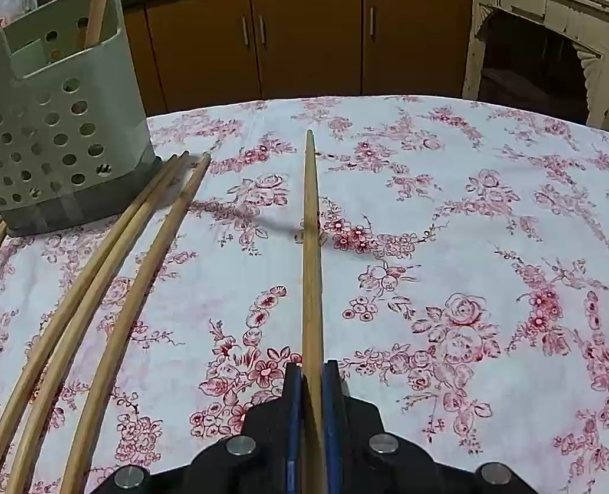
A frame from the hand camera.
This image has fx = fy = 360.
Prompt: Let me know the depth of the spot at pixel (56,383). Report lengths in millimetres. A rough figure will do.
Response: 124 millimeters.

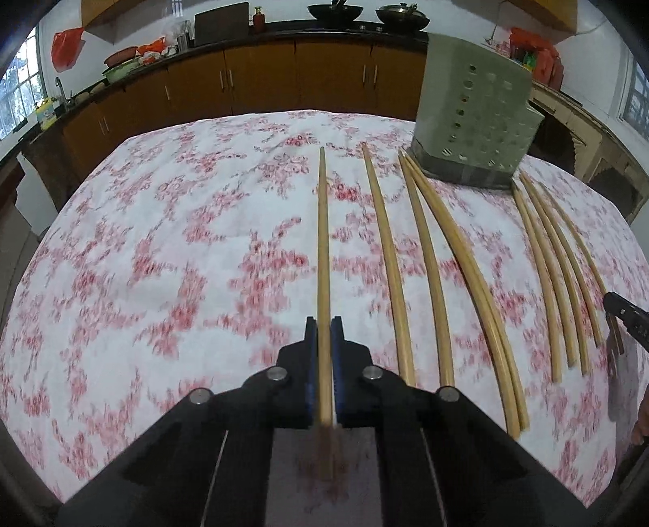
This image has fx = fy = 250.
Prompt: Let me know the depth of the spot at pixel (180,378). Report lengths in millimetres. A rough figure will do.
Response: 108 millimeters.

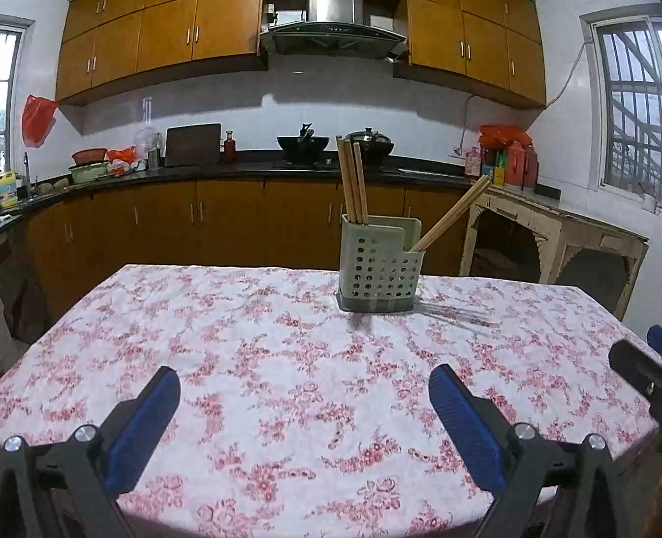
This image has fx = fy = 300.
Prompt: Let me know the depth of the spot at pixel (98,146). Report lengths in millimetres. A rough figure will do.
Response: 1774 millimeters.

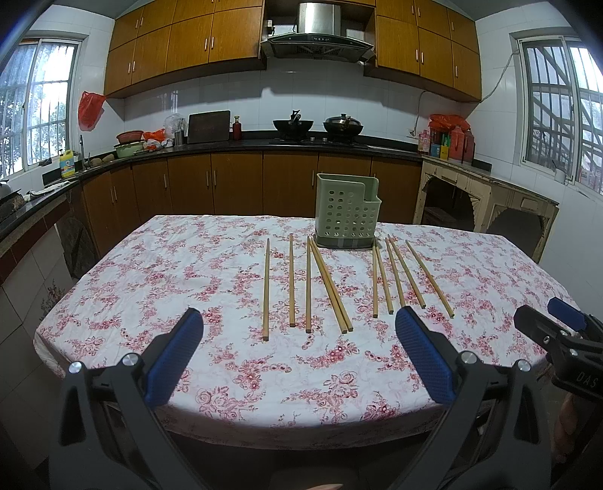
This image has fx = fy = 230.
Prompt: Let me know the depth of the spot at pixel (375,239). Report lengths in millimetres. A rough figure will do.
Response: 514 millimeters.

